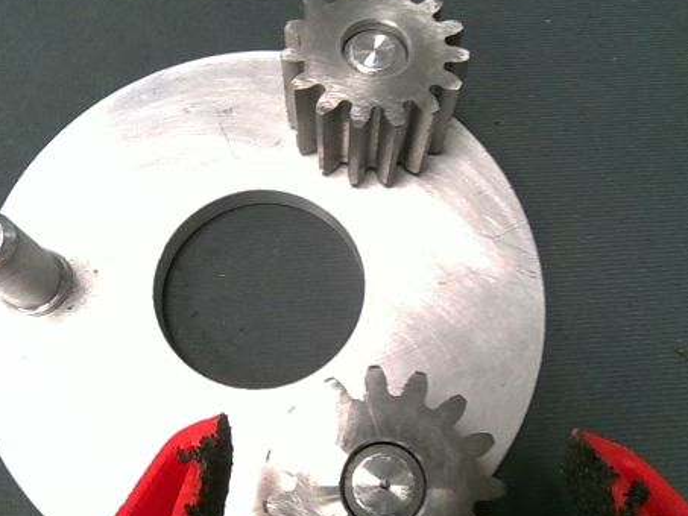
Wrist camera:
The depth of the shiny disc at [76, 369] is 13 centimeters.
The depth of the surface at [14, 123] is 16 centimeters.
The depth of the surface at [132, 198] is 14 centimeters.
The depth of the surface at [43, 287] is 13 centimeters.
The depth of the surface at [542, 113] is 16 centimeters.
